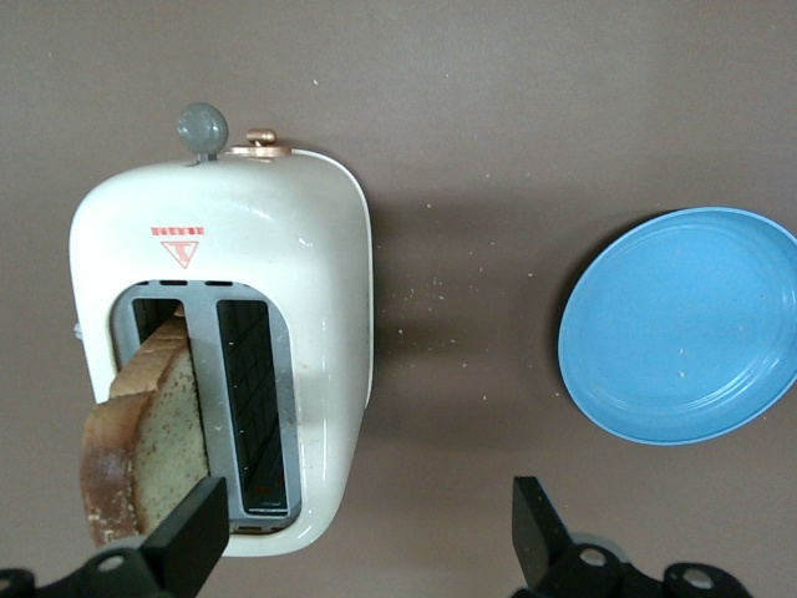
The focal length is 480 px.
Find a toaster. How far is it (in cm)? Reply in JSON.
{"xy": [247, 236], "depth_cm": 21.6}
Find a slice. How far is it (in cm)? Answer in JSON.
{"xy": [145, 457], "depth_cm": 19.7}
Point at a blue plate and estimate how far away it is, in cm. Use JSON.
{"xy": [679, 329], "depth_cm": 39.0}
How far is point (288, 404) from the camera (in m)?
0.245
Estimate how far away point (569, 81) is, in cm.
33.7
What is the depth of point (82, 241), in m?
0.220
